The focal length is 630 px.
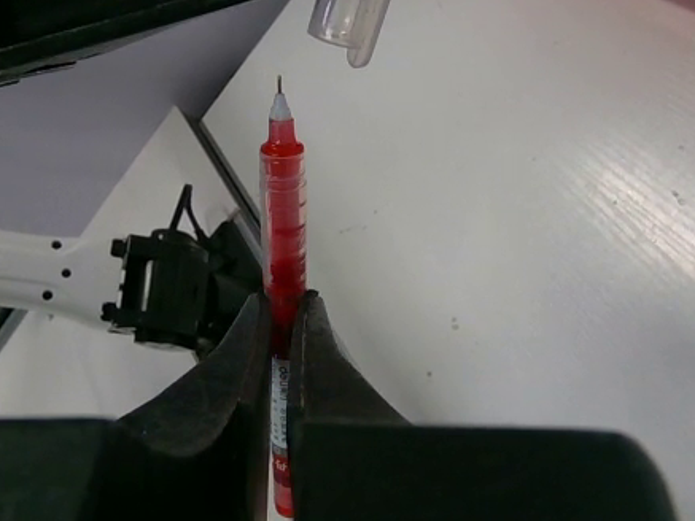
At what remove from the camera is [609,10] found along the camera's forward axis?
0.43 m

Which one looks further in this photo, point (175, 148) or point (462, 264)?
point (175, 148)

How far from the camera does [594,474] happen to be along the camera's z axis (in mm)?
33

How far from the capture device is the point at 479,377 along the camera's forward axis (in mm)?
428

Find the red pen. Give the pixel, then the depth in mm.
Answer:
(285, 194), 130 mm

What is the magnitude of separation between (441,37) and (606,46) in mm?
137

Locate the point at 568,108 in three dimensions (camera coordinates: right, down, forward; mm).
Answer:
(151, -104, 431)

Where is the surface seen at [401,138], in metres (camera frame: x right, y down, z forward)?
(0.044, -0.100, 0.514)

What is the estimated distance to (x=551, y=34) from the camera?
0.45m

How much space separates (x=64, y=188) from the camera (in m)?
0.72

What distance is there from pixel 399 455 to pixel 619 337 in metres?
0.38

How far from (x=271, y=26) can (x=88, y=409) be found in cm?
48.3

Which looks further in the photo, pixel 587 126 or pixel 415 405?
pixel 415 405

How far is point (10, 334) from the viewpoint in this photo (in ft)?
2.81

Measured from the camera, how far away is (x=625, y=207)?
394 millimetres

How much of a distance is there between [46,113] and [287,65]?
0.876 ft

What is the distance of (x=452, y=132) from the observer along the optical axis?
0.48 meters

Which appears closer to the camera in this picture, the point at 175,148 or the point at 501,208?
the point at 501,208
